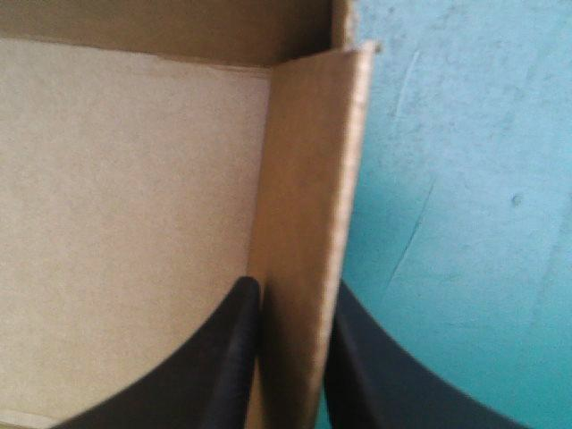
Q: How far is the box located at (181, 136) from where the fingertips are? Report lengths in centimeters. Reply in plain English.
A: The Euclidean distance from the gripper fingertips to the box is 8.6 cm.
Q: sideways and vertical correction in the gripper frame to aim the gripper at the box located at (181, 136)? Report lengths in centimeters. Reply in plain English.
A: In the tool frame, pointing the fingers straight at the box located at (181, 136) calls for a shift of 4.2 cm left and 3.3 cm up.
